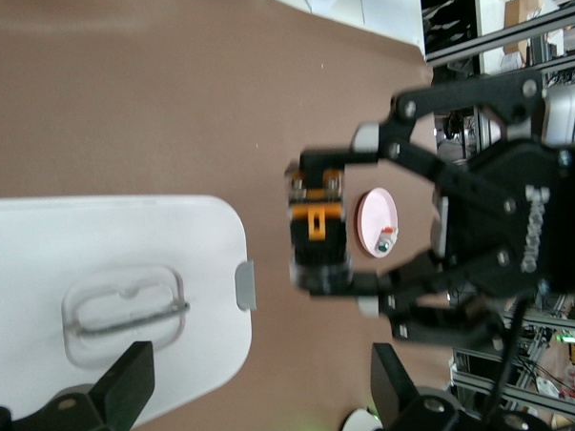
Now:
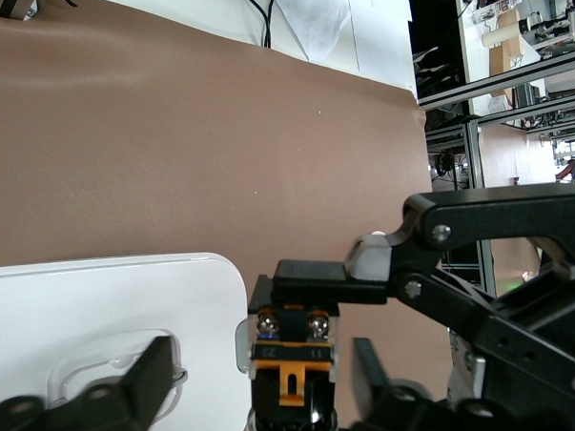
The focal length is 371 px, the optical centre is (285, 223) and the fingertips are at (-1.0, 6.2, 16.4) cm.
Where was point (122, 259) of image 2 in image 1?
[126, 198]
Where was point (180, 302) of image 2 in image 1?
[183, 242]
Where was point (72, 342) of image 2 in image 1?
[82, 273]
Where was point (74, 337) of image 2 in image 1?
[84, 267]
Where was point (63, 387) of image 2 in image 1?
[75, 312]
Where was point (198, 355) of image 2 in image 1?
[201, 292]
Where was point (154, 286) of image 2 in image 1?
[158, 225]
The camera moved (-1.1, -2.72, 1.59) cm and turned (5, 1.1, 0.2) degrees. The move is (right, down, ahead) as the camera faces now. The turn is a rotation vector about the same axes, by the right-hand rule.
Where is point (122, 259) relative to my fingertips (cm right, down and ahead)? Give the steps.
Match in image 1: (126, 198)
Lens distortion: small
Corrected for the turn = (126, 198) rotated by (-5, -1.1, -0.2) degrees = (118, 231)
Parallax in y = 231 − 259 = -28 px
Pixels from centre = 231 − 223 = 8 px
Depth = (focal length × move down − pixels from centre × move ahead) ÷ parallax = (371 × (-2.72) − 8 × 1.59) ÷ (-28) = (-1009.12 − 12.72) ÷ (-28) = -1021.84 ÷ (-28) = 36.5 cm
Right of the camera = (x − centre x) × depth ÷ focal length = (122 − 285) × 36.5 ÷ 371 = -16.0 cm
Down from the camera = (y − centre y) × depth ÷ focal length = (259 − 223) × 36.5 ÷ 371 = 3.5 cm
Offset = (right, down, depth) − fingertips = (-16.0, 3.5, 36.5) − (-1.0, 6.2, 16.4) = (-15.0, -2.7, 20.1) cm
Would the fingertips close on that exact spot? no
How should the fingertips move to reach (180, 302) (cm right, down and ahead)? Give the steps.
Match in image 1: (183, 242)
Lens distortion: small
Corrected for the turn = (183, 242) rotated by (-5, -1.1, -0.2) degrees = (175, 275)
Parallax in y = 275 − 302 = -27 px
Pixels from centre = 275 − 223 = 52 px
Depth = (focal length × move down − pixels from centre × move ahead) ÷ parallax = (371 × (-2.72) − 52 × 1.59) ÷ (-27) = (-1009.12 − 82.68) ÷ (-27) = -1091.8 ÷ (-27) = 40.4 cm
Right of the camera = (x − centre x) × depth ÷ focal length = (180 − 285) × 40.4 ÷ 371 = -11.4 cm
Down from the camera = (y − centre y) × depth ÷ focal length = (302 − 223) × 40.4 ÷ 371 = 8.6 cm
Offset = (right, down, depth) − fingertips = (-11.4, 8.6, 40.4) − (-1.0, 6.2, 16.4) = (-10.4, 2.4, 24.0) cm
Would the fingertips close on that exact spot? no
